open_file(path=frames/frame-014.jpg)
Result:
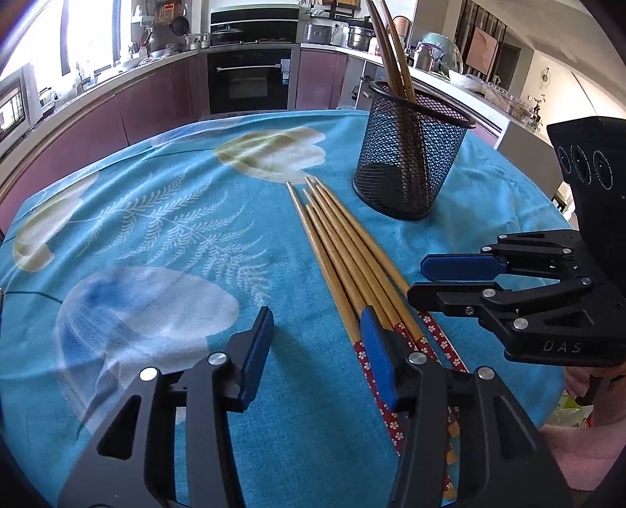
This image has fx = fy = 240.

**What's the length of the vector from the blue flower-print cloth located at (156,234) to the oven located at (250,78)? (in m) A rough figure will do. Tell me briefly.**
About 2.24 m, straight-line.

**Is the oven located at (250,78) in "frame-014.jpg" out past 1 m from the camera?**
yes

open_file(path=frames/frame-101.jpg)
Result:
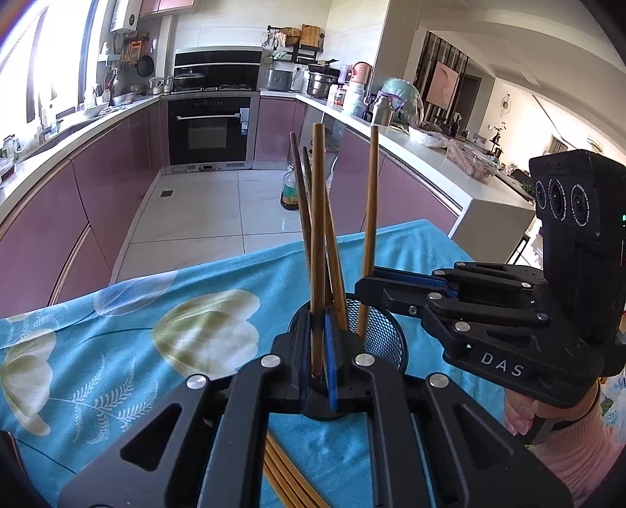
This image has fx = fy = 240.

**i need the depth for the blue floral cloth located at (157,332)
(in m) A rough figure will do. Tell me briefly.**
I'd estimate 0.22 m.

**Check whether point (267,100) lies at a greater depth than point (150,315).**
yes

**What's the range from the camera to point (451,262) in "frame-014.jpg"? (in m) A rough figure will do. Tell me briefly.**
About 0.14 m from the camera.

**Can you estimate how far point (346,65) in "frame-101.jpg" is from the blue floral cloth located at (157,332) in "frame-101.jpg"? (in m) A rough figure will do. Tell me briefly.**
Best guess: 1.96 m.

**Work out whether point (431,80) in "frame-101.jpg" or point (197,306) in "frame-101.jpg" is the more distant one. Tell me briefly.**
point (431,80) in "frame-101.jpg"

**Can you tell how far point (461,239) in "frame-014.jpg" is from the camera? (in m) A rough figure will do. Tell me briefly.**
That's 0.19 m.

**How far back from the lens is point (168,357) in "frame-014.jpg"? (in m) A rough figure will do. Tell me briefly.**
Somewhere near 0.10 m.

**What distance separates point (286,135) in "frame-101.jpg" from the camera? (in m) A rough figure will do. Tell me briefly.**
I'd say 2.07 m.

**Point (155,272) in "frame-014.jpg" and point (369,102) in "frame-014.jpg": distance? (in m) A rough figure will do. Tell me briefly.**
My estimate is 1.67 m.

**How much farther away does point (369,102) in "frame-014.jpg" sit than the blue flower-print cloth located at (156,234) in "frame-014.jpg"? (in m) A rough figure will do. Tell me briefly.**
Estimated 1.21 m.

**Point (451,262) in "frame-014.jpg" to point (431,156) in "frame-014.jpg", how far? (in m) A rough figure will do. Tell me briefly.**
I get 0.08 m.

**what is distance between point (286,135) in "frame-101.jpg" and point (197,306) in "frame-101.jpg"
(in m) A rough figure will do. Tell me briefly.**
2.17 m or so.

